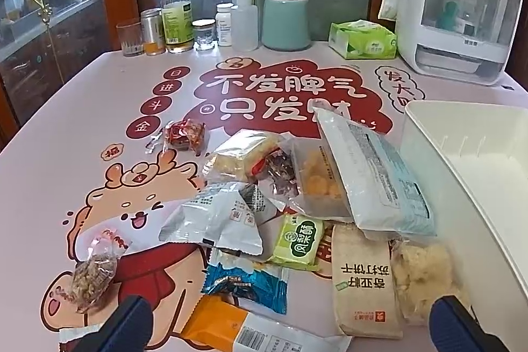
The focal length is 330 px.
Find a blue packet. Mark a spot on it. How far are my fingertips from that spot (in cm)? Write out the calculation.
Where the fingertips would meet: pixel (286, 290), depth: about 13.1 cm
Blue packet: pixel (234, 275), depth: about 26.4 cm
Ahead = object depth - fingertip depth = 26.4 - 13.1 = 13.3 cm
Right of the fingertips: about -4.3 cm
Down from the fingertips: about 2.4 cm
Straight-line distance = sqrt(ahead^2 + right^2 + down^2) = sqrt(13.3^2 + (-4.3)^2 + 2.4^2) = 14.2 cm
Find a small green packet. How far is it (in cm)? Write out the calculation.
Position in the image: (299, 237)
Opposite edges: (279, 236), (318, 247)
Apparent span = sqrt((318 - 279)^2 + (247 - 236)^2) = 41 px
Physical span: about 3.8 cm
Distance from the camera = focal length * physical span / apparent span = 330 * 3.8 / 41 = 30.6 cm
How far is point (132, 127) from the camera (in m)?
0.474
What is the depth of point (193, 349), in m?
0.250
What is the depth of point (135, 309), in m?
0.097
